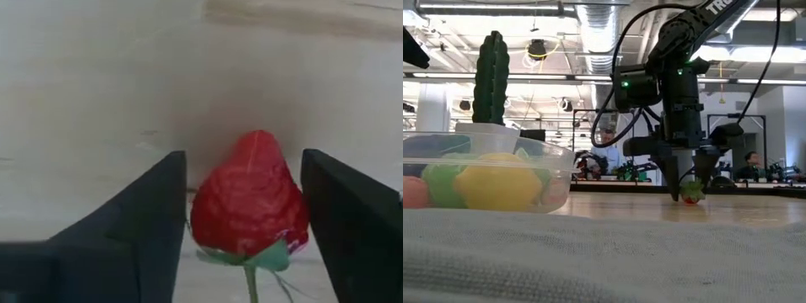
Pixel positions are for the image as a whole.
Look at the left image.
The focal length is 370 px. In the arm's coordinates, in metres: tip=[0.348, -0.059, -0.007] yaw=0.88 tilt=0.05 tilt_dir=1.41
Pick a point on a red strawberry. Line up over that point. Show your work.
Red strawberry: at (250, 195)
Spot straight below the gripper: (245, 163)
Gap right in the picture ≈ -0.001 m
Gap up in the picture ≈ 0.001 m
Picture right, in the arm's axes = (cos(yaw), sin(yaw)) = (cos(0.88), sin(0.88)) = (0.637, 0.771)
Picture up, in the arm's axes = (-sin(yaw), cos(yaw)) = (-0.771, 0.637)
Move = gap right × picture right + gap up × picture up = -0.001 × (0.637, 0.771) + 0.001 × (-0.771, 0.637) = (-0.001, 0.000) m
Goal = tip + move = (0.348, -0.059) + (-0.001, 0.000) = (0.347, -0.059) m
Distance to move = √((-0.001)² + 0.000²) = 0.001 m
Lined up before moving (within 0.02 m)? 0.001 < 0.02, so yes
